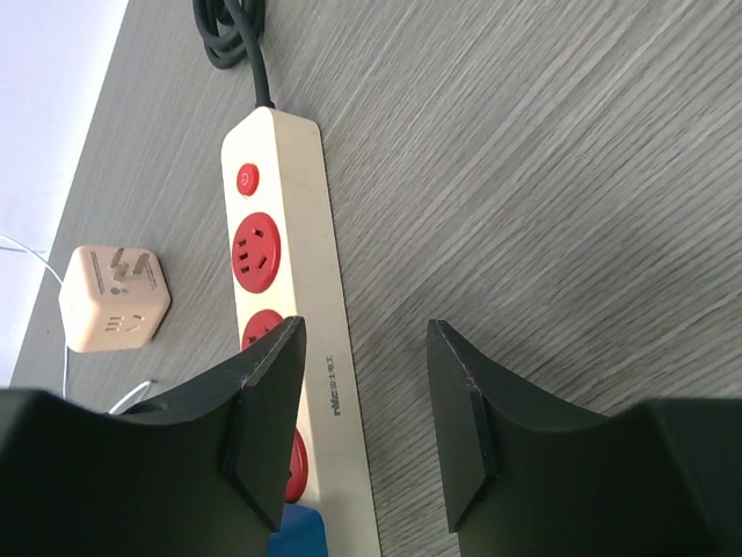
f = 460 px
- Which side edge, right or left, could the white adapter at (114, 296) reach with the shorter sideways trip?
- left
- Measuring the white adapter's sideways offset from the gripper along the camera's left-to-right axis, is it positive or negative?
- negative
